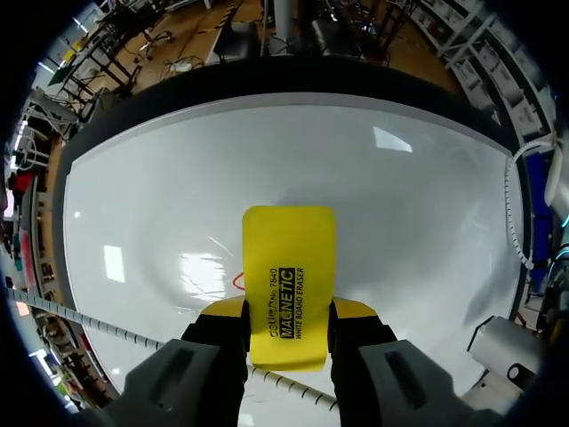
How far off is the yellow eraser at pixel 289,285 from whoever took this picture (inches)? Depth: 3.4 inches.
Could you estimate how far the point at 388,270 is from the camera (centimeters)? 13.9 centimeters from the camera.
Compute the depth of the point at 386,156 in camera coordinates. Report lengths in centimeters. The depth is 14.3 centimeters.
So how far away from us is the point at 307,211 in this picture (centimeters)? 9.0 centimeters or so.
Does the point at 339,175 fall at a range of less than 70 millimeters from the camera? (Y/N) N
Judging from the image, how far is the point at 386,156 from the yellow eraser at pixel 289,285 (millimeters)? It's about 135 millimeters.
